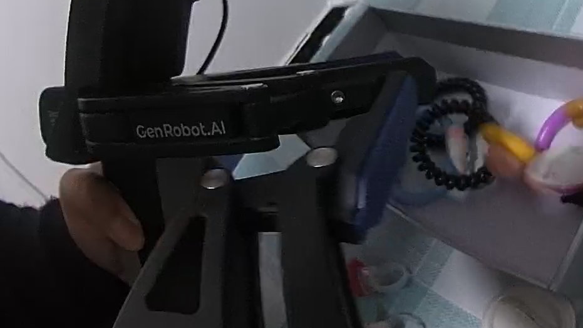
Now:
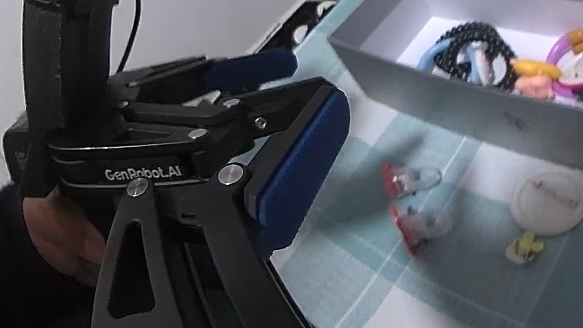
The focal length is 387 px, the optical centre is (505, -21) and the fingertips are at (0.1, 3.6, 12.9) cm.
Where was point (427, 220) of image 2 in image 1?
[395, 324]
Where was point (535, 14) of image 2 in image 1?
[527, 76]
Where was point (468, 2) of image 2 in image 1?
[448, 55]
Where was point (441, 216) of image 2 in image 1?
[410, 319]
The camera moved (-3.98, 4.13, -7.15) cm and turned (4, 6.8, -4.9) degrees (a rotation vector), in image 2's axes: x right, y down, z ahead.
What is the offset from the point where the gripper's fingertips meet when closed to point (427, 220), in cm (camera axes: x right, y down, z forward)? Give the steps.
Same point in image 1: (395, 324)
Lens distortion: too large to triangulate
Estimated depth ≈ 18.2 cm
Right of the camera ≈ -4.3 cm
Down from the camera ≈ 13.4 cm
Offset = (right, down, depth) - fingertips = (-4.3, 13.4, 18.2) - (0.1, 3.6, 12.9) = (-4.4, 9.8, 5.3) cm
Between the fingers? no
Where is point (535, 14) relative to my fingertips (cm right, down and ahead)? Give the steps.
Same point in image 1: (527, 76)
Lens distortion: small
With the camera's turn undone = (527, 76) rotated by (-4, -6.8, 4.9) degrees = (471, 105)
Shift in y = 105 - 14 = 91 px
Pixels from centre = 105 - (-21) = 126 px
Depth = (focal length * move down - pixels from centre * move ahead) / shift = (387 * 4.13 - 126 * (-7.15)) / 91 = (1598.31 - (-900.9)) / 91 = 2499.21 / 91 = 27.5 cm
Right of the camera = (x - centre x) * depth / focal length = (535 - 505) * 27.5 / 387 = 2.1 cm
Down from the camera = (y - centre y) * depth / focal length = (14 - (-21)) * 27.5 / 387 = 2.5 cm
Offset = (right, down, depth) - fingertips = (2.1, 2.5, 27.5) - (0.1, 3.6, 12.9) = (2.0, -1.1, 14.6) cm
Between the fingers? no
